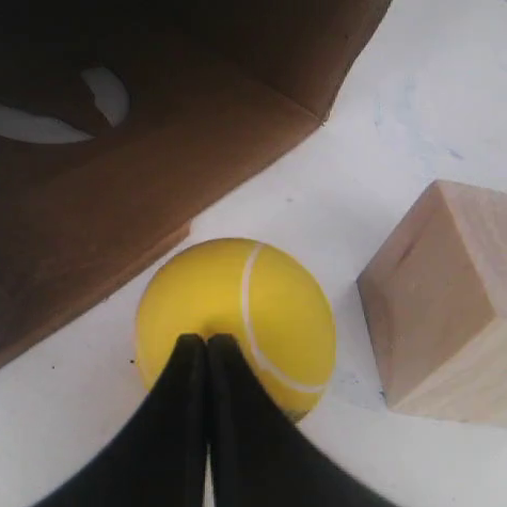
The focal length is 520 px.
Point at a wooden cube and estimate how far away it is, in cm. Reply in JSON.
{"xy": [449, 288], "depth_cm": 16.9}
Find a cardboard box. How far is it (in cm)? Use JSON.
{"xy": [42, 228], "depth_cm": 20.4}
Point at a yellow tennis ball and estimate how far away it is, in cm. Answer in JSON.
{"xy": [236, 287], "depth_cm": 12.8}
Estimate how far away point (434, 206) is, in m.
0.186
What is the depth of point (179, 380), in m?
0.093
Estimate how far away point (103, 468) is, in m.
0.068
